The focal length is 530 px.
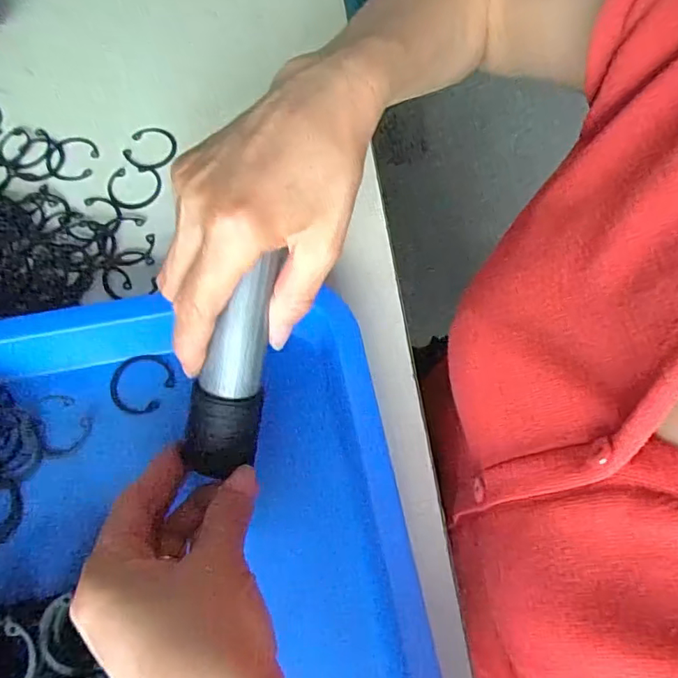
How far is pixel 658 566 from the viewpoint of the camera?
160 millimetres

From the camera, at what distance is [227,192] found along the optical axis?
215mm

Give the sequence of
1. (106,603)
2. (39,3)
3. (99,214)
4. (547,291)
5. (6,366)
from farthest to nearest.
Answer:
(39,3)
(99,214)
(6,366)
(547,291)
(106,603)

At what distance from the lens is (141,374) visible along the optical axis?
1.039 feet

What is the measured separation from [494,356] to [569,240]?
57 millimetres

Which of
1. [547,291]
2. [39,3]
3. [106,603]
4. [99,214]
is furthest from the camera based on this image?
[39,3]

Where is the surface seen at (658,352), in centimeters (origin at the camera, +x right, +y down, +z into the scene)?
(10.2, 0.4, 16.8)

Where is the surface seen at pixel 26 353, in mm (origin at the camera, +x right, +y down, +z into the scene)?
(-176, 8, 295)

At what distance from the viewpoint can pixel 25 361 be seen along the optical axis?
0.297 meters

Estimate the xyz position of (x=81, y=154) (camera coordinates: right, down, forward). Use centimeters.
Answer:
(-18.3, -13.1, 37.2)

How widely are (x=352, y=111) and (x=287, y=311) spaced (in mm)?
95

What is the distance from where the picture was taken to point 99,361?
314 mm

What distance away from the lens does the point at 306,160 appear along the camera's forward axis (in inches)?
8.76

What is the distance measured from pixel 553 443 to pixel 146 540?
0.555 ft

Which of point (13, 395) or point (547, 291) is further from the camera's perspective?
point (13, 395)

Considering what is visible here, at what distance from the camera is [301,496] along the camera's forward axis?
0.313 metres

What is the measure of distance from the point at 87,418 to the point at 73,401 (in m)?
0.013

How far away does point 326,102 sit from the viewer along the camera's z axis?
8.97 inches

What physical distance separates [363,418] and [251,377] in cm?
9.5

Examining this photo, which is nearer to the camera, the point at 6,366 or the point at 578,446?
the point at 578,446

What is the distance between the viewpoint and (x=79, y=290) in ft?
1.092

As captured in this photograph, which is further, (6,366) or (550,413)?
(6,366)

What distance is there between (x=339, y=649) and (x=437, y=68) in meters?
0.334
